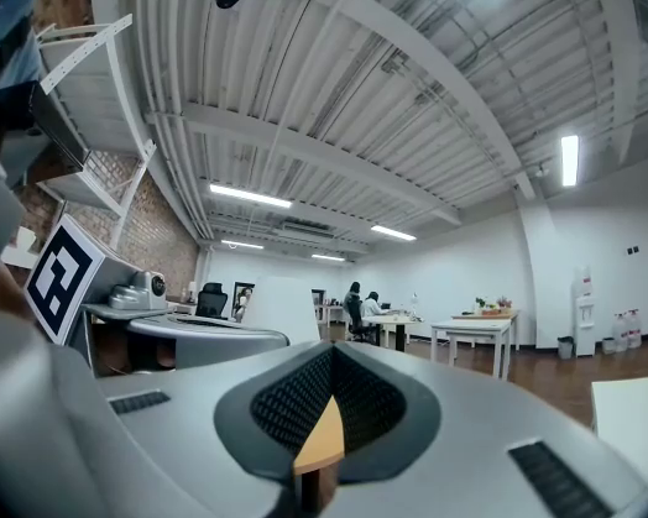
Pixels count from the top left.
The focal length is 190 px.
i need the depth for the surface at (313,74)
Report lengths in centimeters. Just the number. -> 127.2
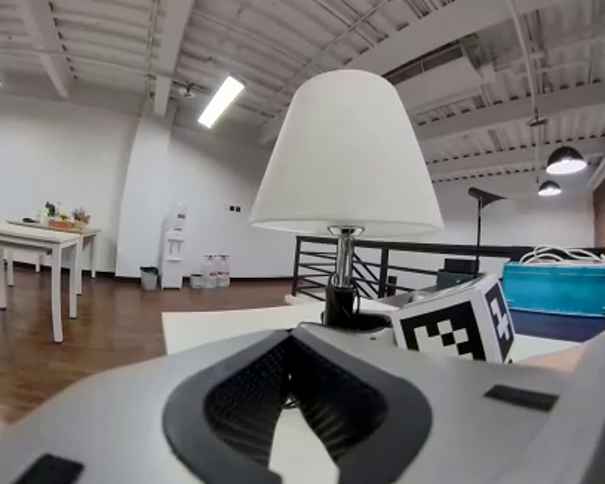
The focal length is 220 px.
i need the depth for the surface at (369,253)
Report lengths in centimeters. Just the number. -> 449.3
